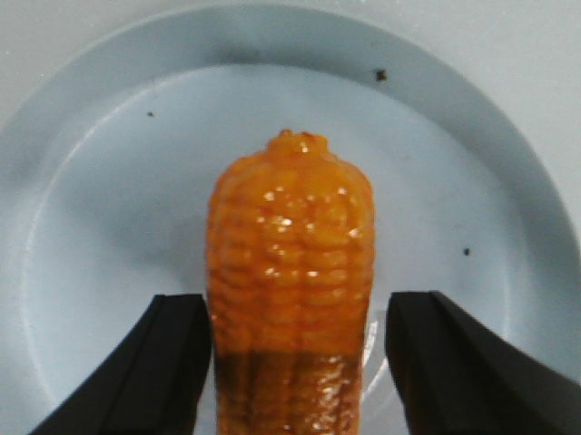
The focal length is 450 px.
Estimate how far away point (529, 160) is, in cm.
12.2
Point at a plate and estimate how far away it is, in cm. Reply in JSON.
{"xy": [115, 153], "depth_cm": 13.9}
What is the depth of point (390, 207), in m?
0.138
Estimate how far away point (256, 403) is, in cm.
10.4
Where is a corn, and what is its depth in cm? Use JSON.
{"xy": [289, 237], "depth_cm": 9.7}
